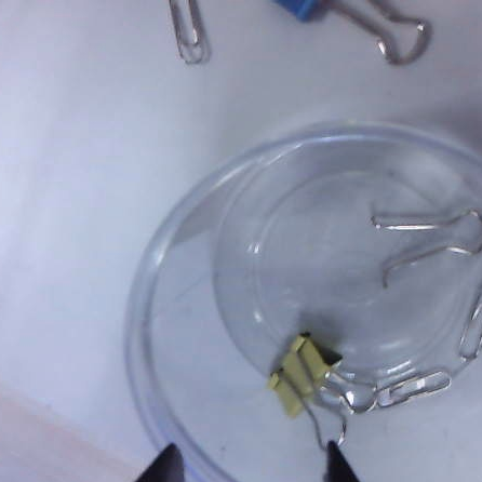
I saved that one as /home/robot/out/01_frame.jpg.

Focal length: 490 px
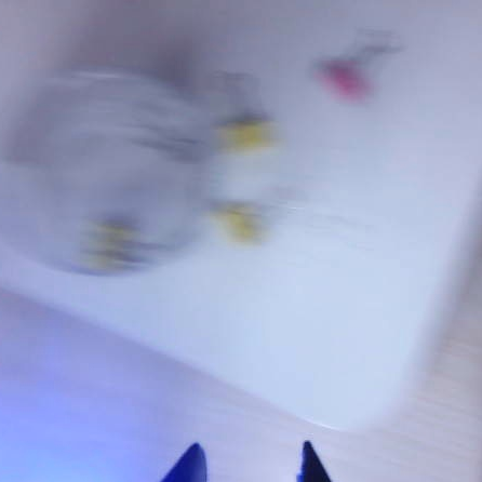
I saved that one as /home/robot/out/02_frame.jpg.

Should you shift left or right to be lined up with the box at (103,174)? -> Left.
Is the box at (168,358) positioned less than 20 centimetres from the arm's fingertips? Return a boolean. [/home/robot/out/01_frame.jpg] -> True
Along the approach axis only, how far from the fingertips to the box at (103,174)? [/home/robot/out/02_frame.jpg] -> 20.7 centimetres.
